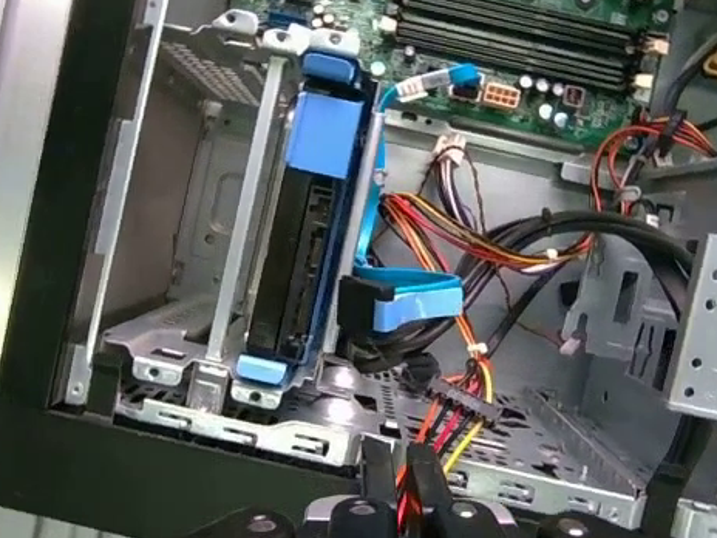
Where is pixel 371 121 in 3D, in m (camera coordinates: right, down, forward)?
(0.005, -0.053, 0.217)

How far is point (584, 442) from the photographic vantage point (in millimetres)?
270

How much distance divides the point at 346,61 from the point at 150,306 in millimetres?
187

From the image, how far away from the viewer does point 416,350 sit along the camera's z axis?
1.002ft

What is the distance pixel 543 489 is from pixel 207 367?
12.1 centimetres

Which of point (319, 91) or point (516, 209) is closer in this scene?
point (319, 91)

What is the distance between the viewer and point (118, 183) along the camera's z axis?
0.649 feet

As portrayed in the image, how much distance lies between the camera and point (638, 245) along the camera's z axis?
0.907 feet

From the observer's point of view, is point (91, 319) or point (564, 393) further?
point (564, 393)

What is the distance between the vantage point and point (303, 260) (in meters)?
0.215

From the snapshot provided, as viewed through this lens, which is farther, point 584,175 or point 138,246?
point 584,175

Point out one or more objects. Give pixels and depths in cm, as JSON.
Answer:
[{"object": "disk", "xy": [312, 248], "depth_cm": 21.5}, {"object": "black power connector", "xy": [459, 401], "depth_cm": 19.7}]

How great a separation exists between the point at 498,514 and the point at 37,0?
0.388 meters

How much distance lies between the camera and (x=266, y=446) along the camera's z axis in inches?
8.00

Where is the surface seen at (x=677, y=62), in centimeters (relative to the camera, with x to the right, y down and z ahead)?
(18.6, -12.0, 35.0)

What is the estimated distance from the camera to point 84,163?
0.191m

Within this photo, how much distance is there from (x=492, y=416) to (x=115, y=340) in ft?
0.430

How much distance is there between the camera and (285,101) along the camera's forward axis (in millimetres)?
217
